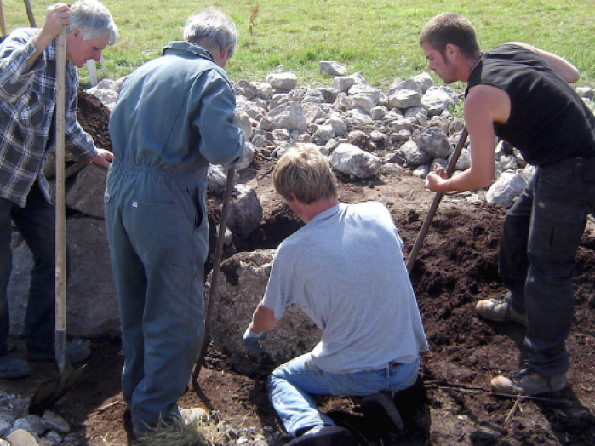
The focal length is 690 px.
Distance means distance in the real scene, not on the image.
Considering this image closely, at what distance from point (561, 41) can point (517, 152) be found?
444 centimetres

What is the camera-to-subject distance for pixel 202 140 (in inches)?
117

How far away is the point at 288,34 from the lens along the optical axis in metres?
11.2

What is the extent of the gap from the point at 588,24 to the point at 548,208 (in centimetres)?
883

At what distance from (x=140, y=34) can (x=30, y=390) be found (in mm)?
8558

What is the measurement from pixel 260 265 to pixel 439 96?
14.2ft

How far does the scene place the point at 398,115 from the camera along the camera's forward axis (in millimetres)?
7501

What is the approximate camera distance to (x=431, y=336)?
4232mm

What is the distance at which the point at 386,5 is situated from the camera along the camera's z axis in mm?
13235

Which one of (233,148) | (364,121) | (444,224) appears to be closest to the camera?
(233,148)

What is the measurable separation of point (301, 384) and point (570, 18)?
10.2 meters

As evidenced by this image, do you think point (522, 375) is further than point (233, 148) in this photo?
Yes

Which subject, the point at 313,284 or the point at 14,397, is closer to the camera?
the point at 313,284

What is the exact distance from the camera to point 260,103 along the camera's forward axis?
311 inches

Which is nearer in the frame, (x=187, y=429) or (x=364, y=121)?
(x=187, y=429)

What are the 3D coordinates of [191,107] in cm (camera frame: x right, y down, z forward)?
(-47, -51, 298)

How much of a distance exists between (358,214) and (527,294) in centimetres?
113

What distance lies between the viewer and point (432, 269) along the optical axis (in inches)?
185

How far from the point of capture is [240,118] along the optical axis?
3.75 m

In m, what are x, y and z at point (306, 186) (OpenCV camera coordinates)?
(0.04, -0.16, 2.98)

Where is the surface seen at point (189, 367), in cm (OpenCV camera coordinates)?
(-53, 71, 335)

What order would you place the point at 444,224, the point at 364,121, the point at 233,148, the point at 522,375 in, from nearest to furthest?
the point at 233,148 → the point at 522,375 → the point at 444,224 → the point at 364,121

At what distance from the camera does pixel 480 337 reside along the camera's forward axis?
13.6 ft
